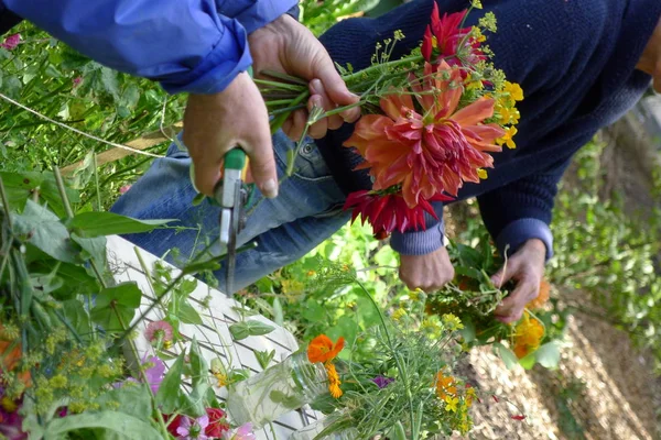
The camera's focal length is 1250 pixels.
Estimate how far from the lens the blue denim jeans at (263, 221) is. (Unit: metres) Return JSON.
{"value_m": 1.87}
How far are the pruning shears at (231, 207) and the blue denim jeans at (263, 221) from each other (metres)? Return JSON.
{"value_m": 0.55}
